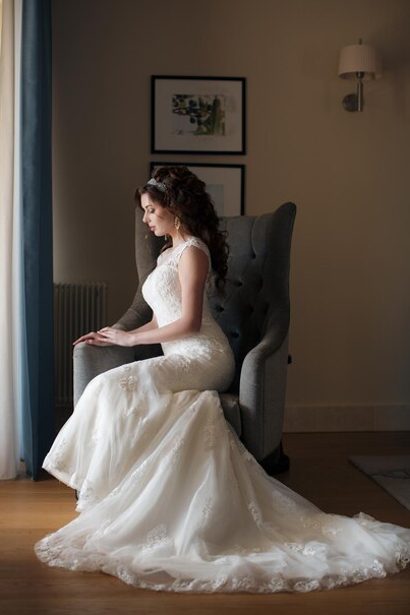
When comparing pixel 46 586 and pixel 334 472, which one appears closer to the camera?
pixel 46 586

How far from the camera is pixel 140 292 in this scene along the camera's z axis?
3696mm

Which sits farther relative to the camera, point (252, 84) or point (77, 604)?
point (252, 84)

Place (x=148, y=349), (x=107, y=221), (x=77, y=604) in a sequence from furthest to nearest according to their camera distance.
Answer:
1. (x=107, y=221)
2. (x=148, y=349)
3. (x=77, y=604)

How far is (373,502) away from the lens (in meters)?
3.26

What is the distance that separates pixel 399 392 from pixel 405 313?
1.51 ft

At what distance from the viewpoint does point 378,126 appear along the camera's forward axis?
461 centimetres

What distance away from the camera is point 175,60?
4477 millimetres

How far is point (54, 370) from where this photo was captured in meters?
3.94

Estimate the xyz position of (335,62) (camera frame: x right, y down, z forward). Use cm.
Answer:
(73, -137, 456)

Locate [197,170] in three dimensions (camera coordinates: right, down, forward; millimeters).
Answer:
(-39, -757, 4492)

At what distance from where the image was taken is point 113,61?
14.6 feet

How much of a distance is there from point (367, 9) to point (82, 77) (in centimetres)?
164

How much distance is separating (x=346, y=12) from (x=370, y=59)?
0.37 metres

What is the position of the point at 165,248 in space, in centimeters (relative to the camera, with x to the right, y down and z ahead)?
(-17, -25, 351)

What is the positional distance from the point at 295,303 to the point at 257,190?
67 centimetres

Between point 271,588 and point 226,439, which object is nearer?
point 271,588

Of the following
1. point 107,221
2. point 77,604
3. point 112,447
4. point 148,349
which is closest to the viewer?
point 77,604

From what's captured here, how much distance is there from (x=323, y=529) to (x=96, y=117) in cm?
269

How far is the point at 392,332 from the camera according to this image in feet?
15.4

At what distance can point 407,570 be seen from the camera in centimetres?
249

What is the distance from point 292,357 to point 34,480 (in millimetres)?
1682

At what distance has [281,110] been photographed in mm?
4548
